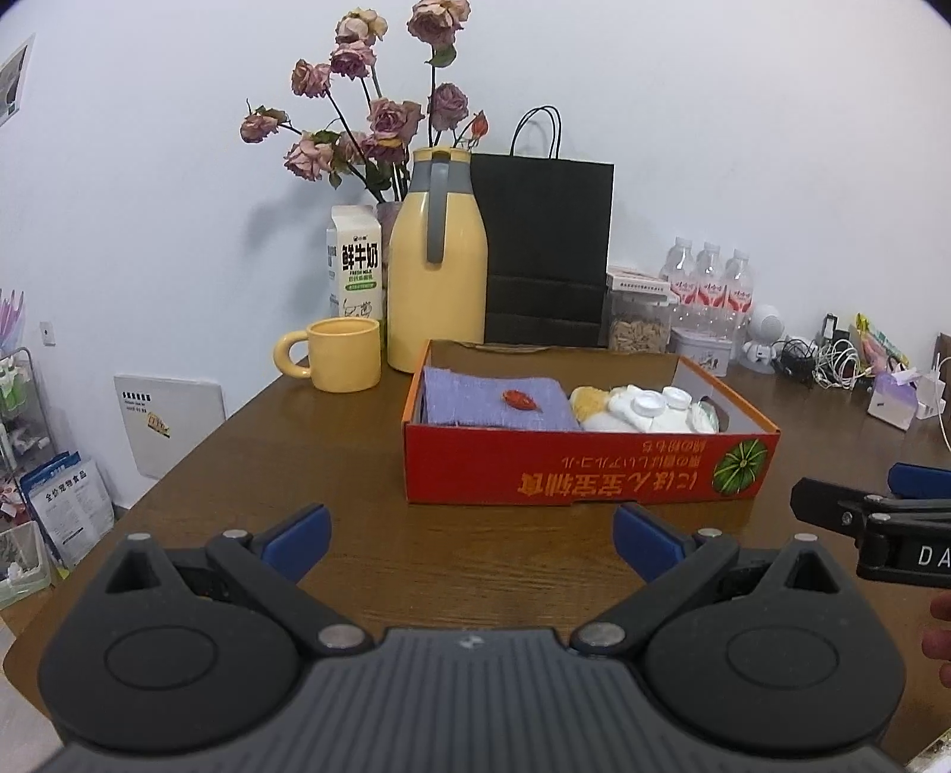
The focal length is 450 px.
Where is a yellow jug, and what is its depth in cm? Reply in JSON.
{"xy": [437, 242], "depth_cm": 51.5}
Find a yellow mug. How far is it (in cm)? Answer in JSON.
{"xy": [342, 345], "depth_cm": 51.8}
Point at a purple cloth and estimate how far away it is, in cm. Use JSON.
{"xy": [457, 401], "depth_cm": 38.2}
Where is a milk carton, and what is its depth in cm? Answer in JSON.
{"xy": [355, 251], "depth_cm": 63.2}
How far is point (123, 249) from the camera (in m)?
0.823
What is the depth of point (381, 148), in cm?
54.7
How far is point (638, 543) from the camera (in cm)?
11.8
